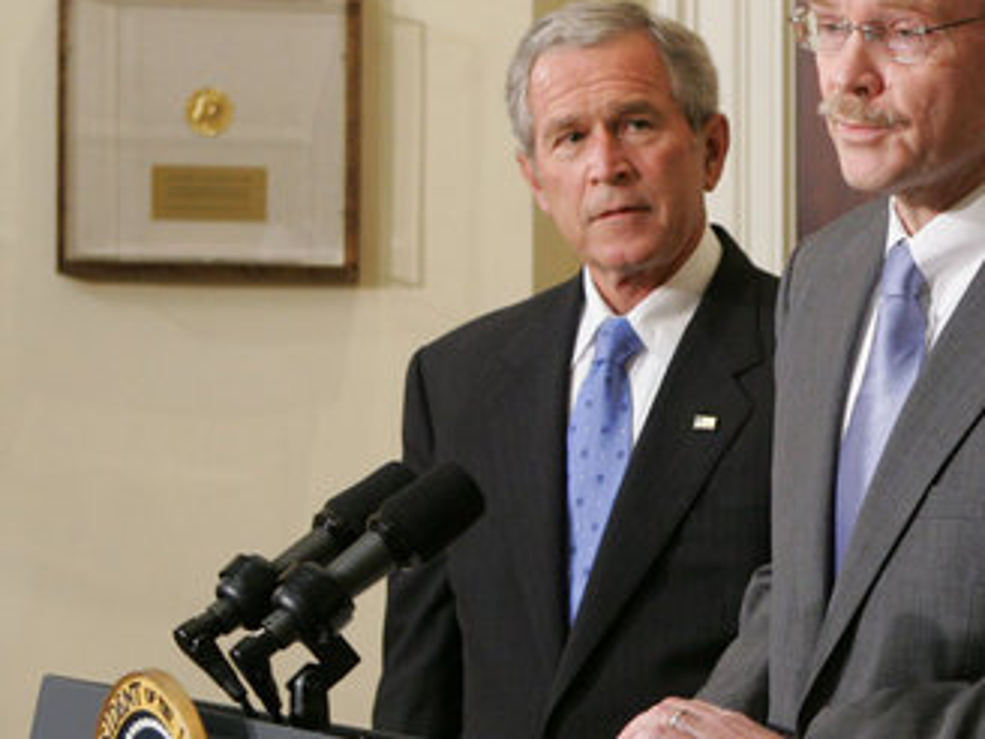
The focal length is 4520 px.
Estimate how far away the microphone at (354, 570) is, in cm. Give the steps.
Edges: (456, 464), (269, 717)
True size across the line of sight: about 22.2 cm
Apparent size = sqrt((456 - 269)^2 + (717 - 464)^2) = 315 px
Distance from the camera = focal length * true size / apparent size = 4520 * 22.2 / 315 = 318.6 cm
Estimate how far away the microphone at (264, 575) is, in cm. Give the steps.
Edges: (395, 460), (227, 697)
True size across the line of sight: about 20.5 cm
Apparent size = sqrt((395 - 227)^2 + (697 - 460)^2) = 291 px
Distance from the camera = focal length * true size / apparent size = 4520 * 20.5 / 291 = 318.4 cm
